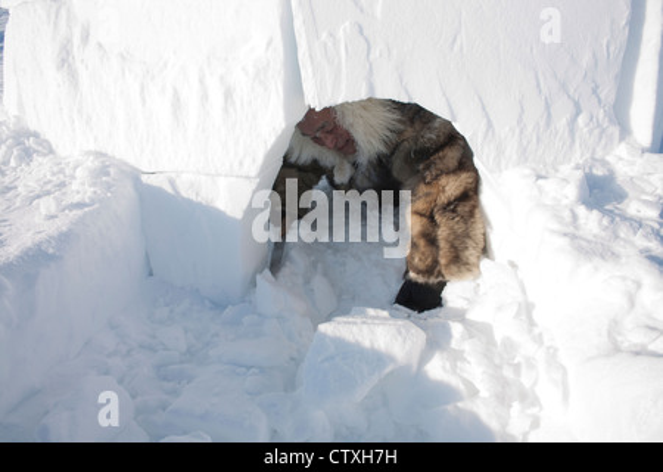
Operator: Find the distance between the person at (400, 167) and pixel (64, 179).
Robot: 127 cm
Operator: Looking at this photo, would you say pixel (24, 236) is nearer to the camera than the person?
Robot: Yes
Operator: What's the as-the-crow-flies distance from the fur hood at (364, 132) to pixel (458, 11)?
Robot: 63 cm
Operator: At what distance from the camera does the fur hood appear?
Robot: 223 cm
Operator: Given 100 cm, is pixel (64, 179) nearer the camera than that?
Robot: No
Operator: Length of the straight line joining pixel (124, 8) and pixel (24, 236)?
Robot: 80 cm
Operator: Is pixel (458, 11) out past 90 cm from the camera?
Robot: Yes
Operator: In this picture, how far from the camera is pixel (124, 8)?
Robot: 182 cm
